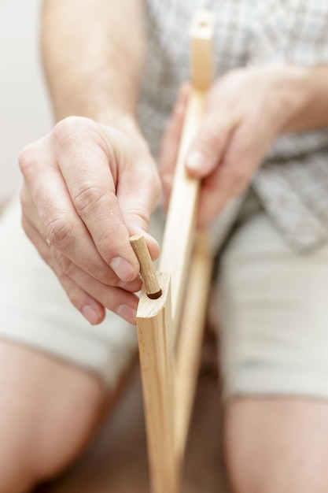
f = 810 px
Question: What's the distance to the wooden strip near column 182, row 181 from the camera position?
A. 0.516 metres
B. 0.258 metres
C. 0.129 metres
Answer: A.

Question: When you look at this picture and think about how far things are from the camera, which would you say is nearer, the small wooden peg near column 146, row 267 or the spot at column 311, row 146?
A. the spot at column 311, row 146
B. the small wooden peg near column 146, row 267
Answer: B.

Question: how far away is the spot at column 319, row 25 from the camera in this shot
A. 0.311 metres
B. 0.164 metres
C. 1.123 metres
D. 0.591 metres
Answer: D.

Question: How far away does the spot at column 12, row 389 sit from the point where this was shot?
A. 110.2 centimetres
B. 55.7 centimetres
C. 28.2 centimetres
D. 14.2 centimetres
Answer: B.

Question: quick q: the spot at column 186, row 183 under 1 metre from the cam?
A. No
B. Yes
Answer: B.

